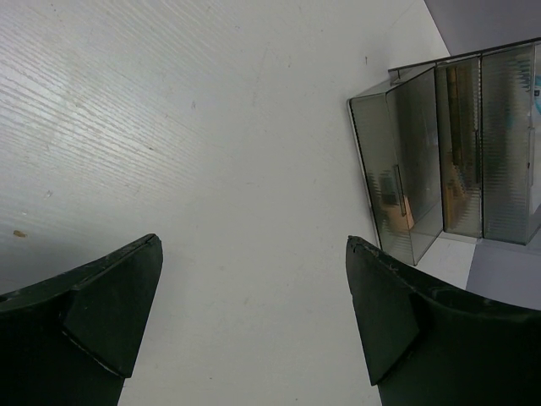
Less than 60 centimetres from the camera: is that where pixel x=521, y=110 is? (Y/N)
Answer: Y.
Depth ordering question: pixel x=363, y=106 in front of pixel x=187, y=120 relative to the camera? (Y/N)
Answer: N.
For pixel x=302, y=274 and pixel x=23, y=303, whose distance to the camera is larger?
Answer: Pixel x=302, y=274.
